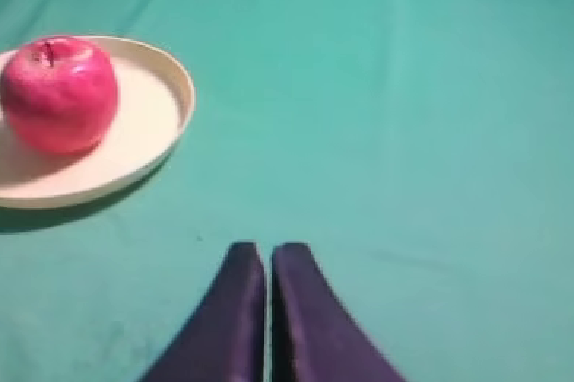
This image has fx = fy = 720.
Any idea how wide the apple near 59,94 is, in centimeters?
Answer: Best guess: 8 cm.
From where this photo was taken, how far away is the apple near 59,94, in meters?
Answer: Approximately 0.46 m.
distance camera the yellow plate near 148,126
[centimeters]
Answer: Roughly 52 cm.
